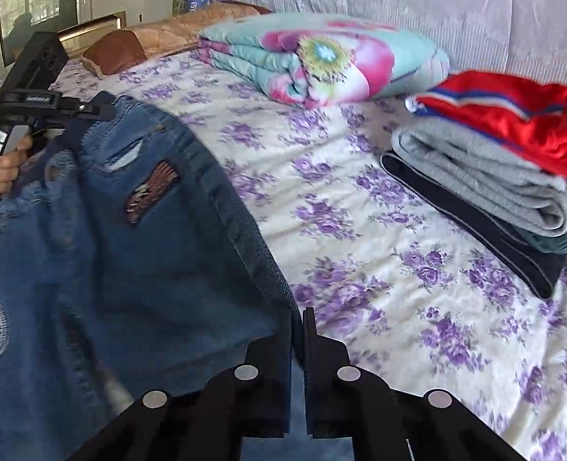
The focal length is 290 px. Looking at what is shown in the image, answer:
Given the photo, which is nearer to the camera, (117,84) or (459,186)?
(459,186)

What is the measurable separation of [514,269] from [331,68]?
0.358m

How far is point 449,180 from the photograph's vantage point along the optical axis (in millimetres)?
287

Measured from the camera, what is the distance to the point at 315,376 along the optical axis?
0.242 feet

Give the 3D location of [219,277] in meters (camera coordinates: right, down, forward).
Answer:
(-0.042, 0.030, 0.185)

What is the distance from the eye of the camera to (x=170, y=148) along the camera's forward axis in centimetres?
24.1

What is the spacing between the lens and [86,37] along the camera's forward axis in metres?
1.033

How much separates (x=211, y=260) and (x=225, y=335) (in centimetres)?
5.2

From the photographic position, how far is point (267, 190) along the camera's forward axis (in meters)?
0.299

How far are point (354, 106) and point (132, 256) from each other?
1.317 ft

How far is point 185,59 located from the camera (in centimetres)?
57.5

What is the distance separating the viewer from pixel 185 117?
0.387 metres

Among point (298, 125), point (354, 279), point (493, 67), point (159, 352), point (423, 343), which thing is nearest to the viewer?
point (159, 352)

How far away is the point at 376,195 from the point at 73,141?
1.115 ft

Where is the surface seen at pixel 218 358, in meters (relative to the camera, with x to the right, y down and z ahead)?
(-0.038, 0.072, 0.154)

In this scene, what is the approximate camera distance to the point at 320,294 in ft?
0.724

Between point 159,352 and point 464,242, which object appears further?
point 464,242
